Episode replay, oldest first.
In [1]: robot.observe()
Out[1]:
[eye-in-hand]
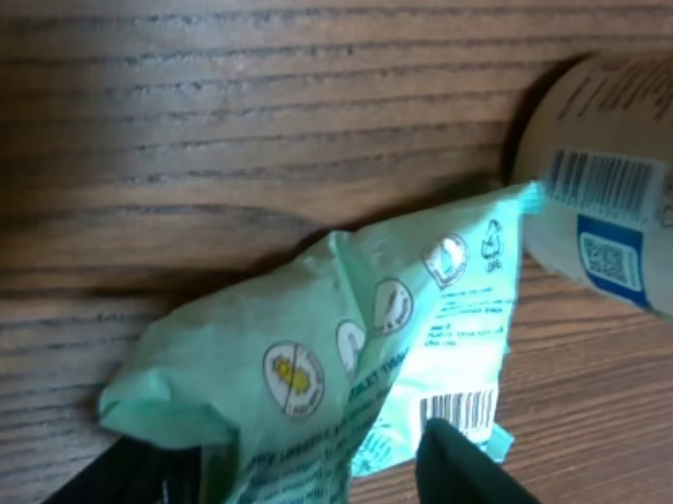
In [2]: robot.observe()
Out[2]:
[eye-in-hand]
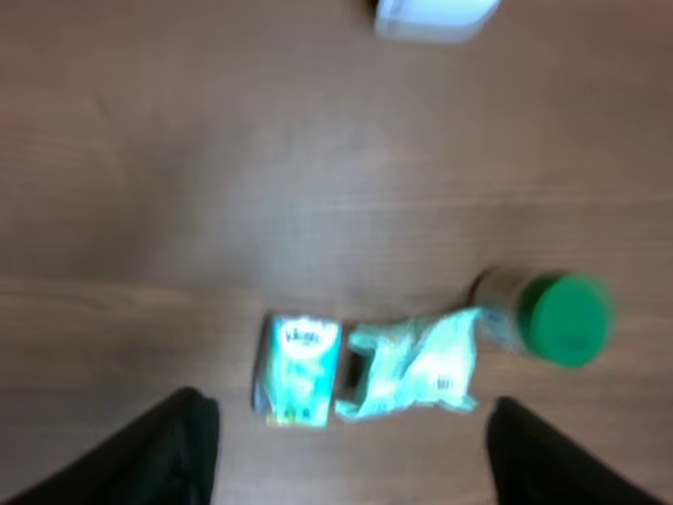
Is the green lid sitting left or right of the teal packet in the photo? right
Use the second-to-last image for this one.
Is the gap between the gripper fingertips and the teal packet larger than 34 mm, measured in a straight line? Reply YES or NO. NO
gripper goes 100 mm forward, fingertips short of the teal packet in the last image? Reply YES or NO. YES
